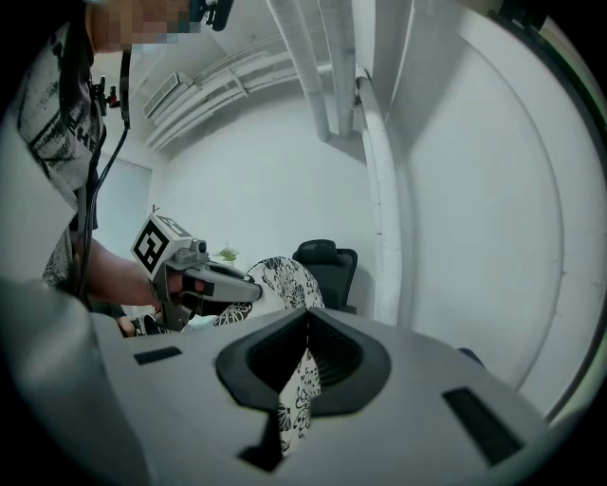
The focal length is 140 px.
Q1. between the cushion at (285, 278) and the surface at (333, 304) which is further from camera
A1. the surface at (333, 304)

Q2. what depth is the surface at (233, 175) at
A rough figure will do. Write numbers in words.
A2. one hundred forty-two centimetres

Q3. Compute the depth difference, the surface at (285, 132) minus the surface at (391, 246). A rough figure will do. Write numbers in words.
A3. seventy centimetres

